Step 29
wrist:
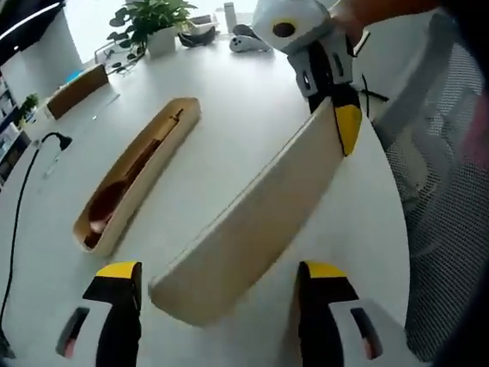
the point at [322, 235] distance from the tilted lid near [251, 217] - 2.9 inches.
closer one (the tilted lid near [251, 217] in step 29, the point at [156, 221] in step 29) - The tilted lid near [251, 217] in step 29.
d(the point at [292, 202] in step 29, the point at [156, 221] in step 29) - 4.8 inches.
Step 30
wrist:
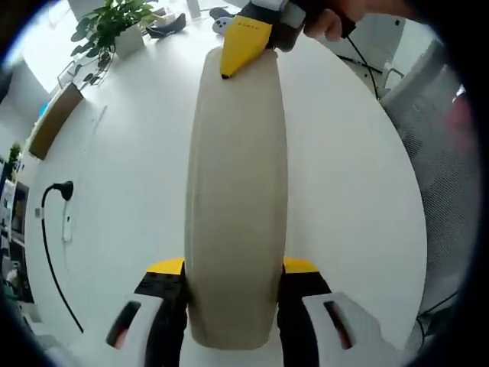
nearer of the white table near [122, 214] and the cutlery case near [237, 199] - The cutlery case.
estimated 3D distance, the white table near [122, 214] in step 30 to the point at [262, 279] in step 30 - 6.7 inches.
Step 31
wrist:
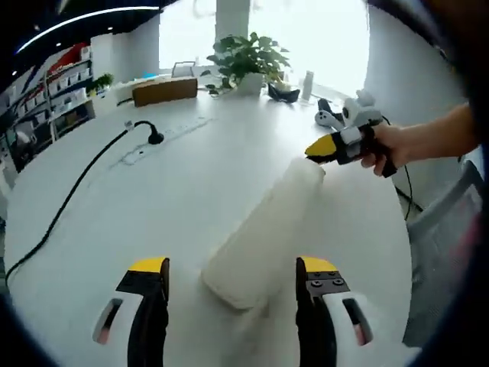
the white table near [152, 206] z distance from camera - 7.7 inches.
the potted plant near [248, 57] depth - 23.8 inches.
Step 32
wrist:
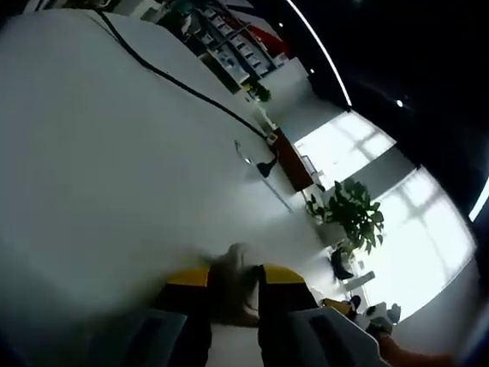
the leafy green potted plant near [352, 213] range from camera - 30.0 inches.
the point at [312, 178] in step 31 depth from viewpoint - 8.5 inches.
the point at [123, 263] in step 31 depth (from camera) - 5.2 inches.
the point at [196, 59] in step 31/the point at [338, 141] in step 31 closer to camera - The point at [338, 141] in step 31.
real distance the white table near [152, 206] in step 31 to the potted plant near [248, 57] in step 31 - 30.7 inches.
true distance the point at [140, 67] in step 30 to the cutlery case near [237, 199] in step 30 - 18.7 inches.
